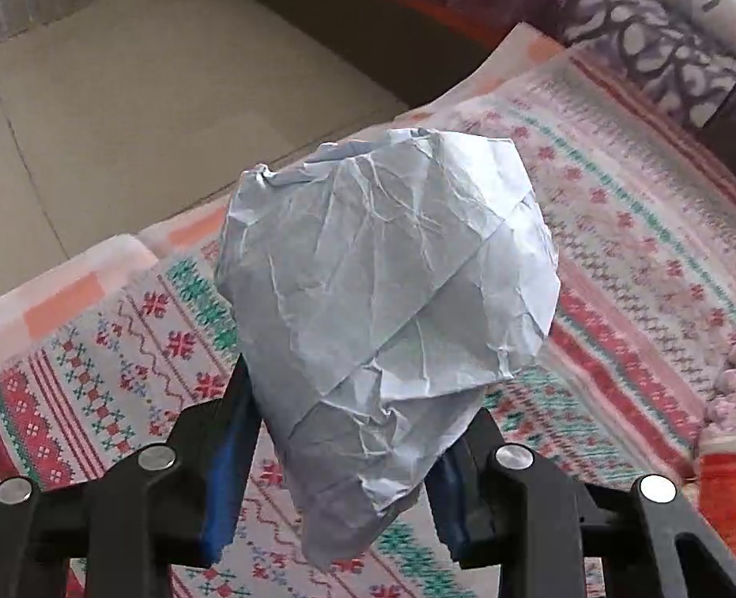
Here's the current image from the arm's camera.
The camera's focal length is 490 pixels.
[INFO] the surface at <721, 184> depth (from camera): 41.7 cm
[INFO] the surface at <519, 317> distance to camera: 9.2 cm
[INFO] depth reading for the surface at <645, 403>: 28.6 cm
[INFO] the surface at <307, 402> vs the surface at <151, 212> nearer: the surface at <307, 402>
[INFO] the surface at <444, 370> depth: 8.8 cm
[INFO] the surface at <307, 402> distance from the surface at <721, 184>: 53.3 cm
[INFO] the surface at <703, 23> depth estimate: 43.5 cm
